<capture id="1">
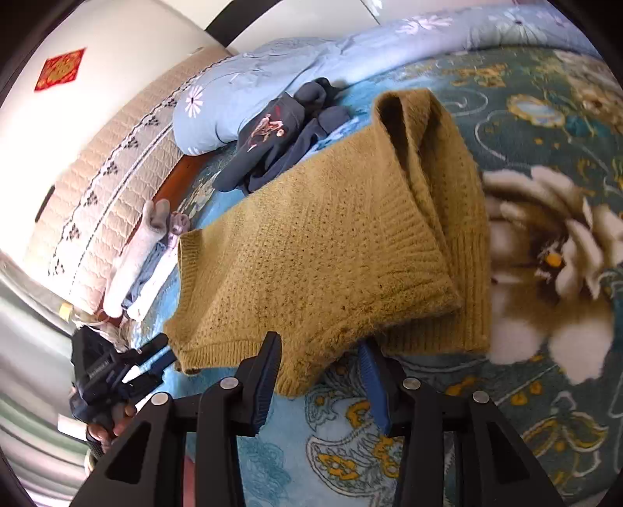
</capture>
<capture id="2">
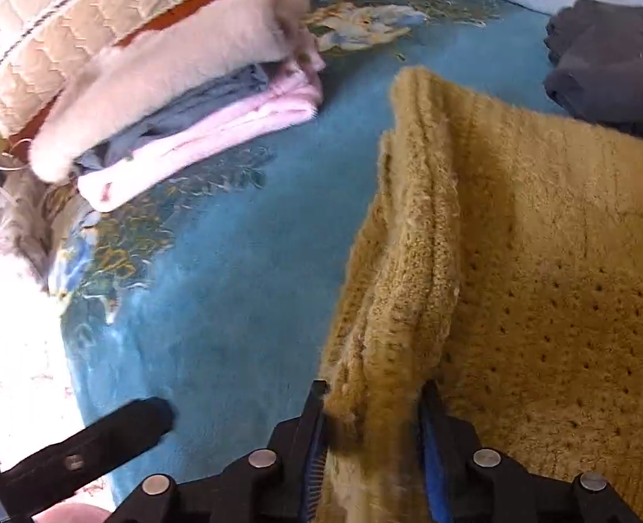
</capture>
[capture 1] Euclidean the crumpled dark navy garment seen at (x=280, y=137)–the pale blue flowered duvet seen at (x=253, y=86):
53 cm.
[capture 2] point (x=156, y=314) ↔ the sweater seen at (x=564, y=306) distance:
26 cm.
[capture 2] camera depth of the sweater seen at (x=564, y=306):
12 cm.
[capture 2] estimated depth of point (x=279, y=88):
32 cm.
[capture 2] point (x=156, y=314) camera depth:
25 cm.
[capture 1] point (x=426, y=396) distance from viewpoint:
7 cm.
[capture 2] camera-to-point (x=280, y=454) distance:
8 cm.
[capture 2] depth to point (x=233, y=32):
25 cm.
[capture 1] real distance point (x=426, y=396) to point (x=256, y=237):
24 cm.
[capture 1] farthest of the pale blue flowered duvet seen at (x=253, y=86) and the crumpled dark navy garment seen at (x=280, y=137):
The pale blue flowered duvet.
